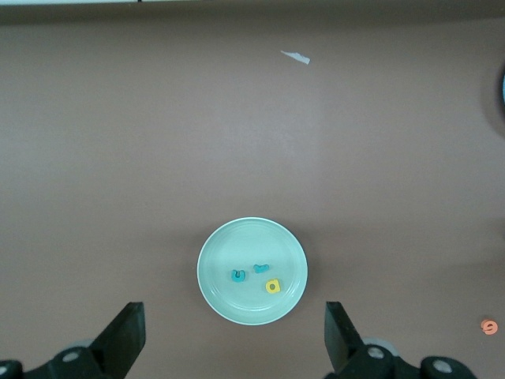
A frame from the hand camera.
Depth-wise, along the approach, the green plate at (213, 244) lies in front of the fingers by 391 mm.
Laterally, the green plate at (213, 244) lies away from the gripper tips by 66 mm to the left.
